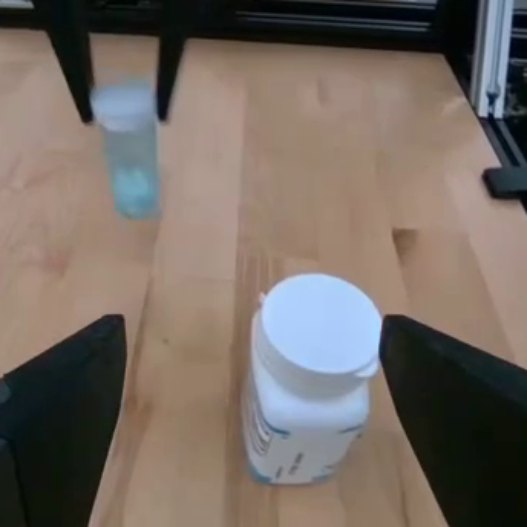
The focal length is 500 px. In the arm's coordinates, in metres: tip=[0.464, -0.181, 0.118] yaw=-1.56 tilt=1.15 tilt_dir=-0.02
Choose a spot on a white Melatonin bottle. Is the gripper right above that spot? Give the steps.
White Melatonin bottle: pixel (313, 377)
Going straight down, the gripper lands at: (211, 523)
Error right in the image ≈ 0.025 m
Error up in the image ≈ 0.015 m
Image right, in the arm's axes = (cos(yaw), sin(yaw)) = (cos(-1.56), sin(-1.56)) = (0.011, -1.000)
Image up, in the arm's axes = (-sin(yaw), cos(yaw)) = (1.000, 0.011)
Move = error right × image right + error up × image up = 0.025 × (0.011, -1.000) + 0.015 × (1.000, 0.011) = (0.015, -0.025) m
New position = tip + move = (0.464, -0.181) + (0.015, -0.025) = (0.479, -0.206) m
Length of the move = √(0.015² + (-0.025)²) = 0.029 m
Lined up (within 0.02 m)? 0.029 ≥ 0.02, so no
